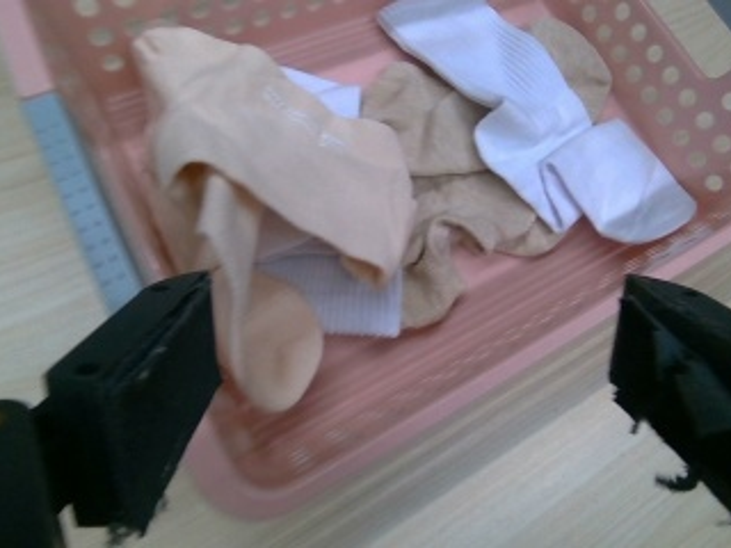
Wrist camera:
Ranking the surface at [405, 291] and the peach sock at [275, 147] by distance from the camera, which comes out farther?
the surface at [405, 291]
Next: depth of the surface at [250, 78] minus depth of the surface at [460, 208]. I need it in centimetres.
-3.5 centimeters
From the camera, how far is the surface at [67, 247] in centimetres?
22.3 centimeters
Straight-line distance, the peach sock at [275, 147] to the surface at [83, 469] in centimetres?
15.4 centimeters
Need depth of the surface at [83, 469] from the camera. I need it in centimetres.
6.4 centimeters
